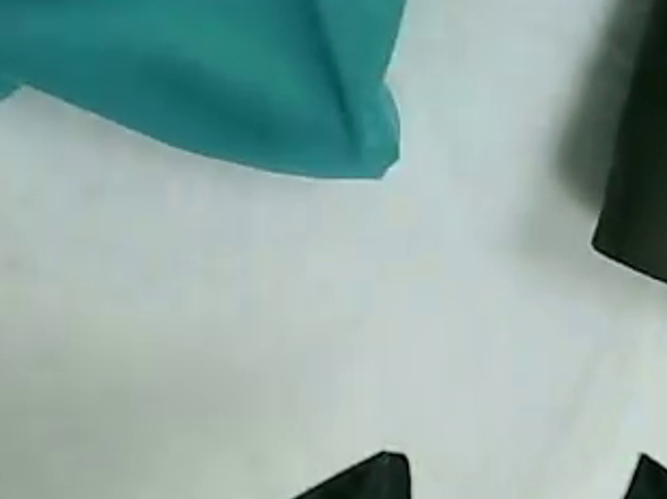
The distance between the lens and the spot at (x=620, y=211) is 0.170 metres.
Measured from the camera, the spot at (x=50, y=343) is 0.219 metres away.
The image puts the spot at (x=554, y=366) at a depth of 0.204 metres.
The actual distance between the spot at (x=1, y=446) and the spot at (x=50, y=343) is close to 0.030 metres.
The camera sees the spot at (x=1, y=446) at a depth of 0.228 metres.
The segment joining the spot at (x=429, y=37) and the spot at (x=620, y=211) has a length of 0.050 metres.
